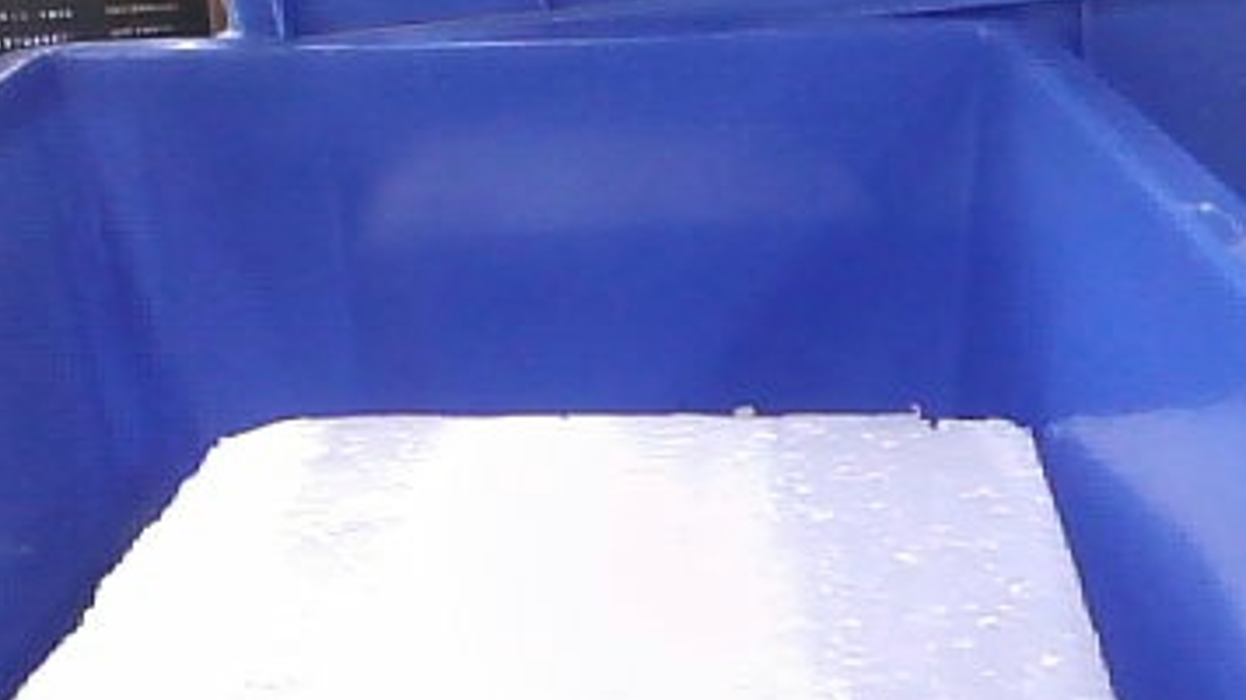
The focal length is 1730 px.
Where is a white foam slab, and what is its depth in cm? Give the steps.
Location: (379, 607)
Opposite edges: (90, 617), (1080, 588)
Size in the image = sqrt((1080 - 90)**2 + (617 - 588)**2) = 990 px
True size ~ 24.7 cm
Distance from the camera = focal length * true size / size in the image = 1730 * 24.7 / 990 = 43.2 cm
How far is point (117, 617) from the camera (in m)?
0.44
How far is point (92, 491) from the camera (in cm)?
57.1
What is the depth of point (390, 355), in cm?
63.9
